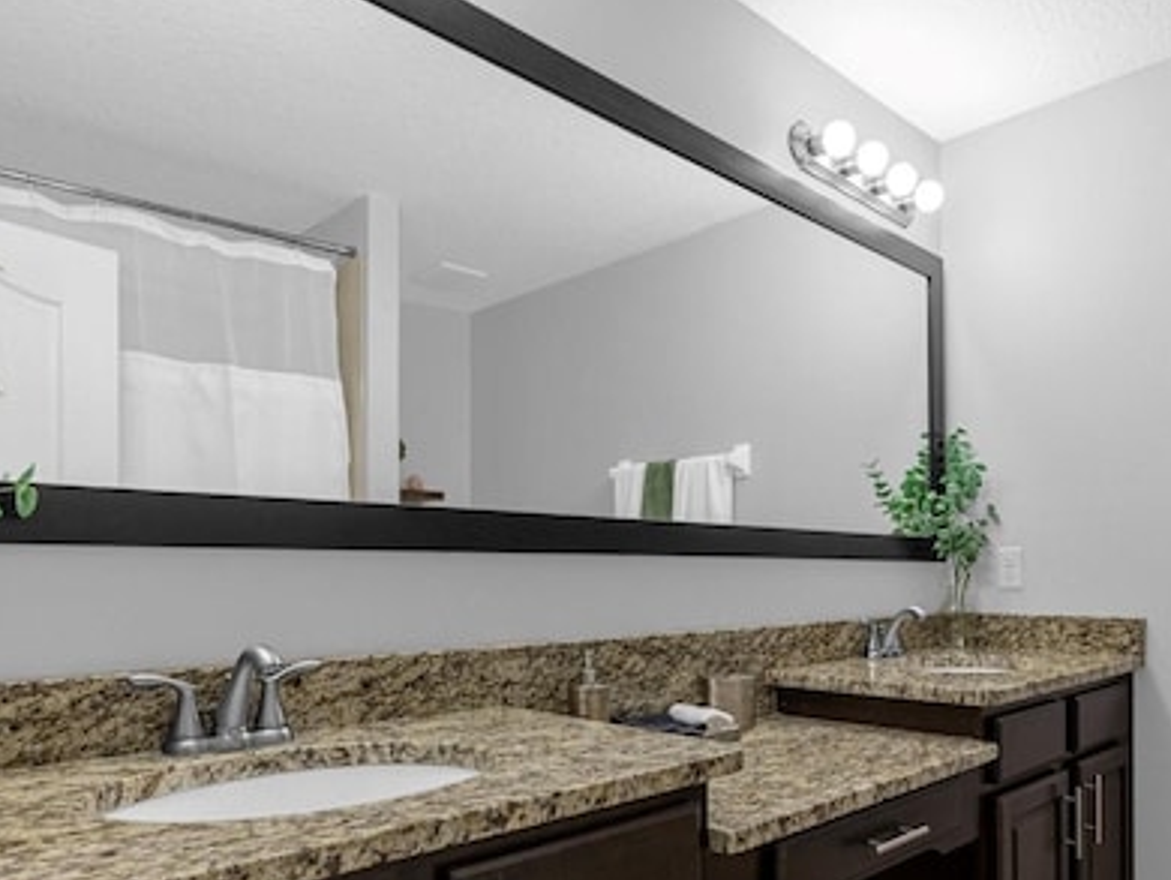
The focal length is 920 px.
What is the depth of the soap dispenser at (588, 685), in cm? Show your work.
Edge pixels: (590, 649), (590, 720)
Physical size ≈ 12.2 cm
Size in pixels = 720 - 649 = 71 px
Distance from the camera = focal length · physical size / size in pixels = 920 · 12.2 / 71 = 158.1 cm
